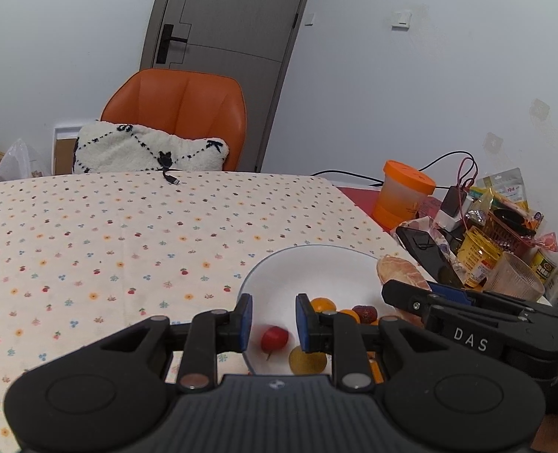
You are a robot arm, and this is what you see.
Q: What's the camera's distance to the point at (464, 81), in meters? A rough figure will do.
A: 0.66 meters
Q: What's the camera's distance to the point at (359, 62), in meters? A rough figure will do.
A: 1.06 meters
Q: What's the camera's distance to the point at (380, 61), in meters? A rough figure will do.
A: 0.96 meters
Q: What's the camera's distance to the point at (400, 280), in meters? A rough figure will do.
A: 0.19 meters
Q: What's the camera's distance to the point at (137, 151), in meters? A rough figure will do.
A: 0.67 meters
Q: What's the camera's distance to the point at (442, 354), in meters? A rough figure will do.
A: 0.06 meters
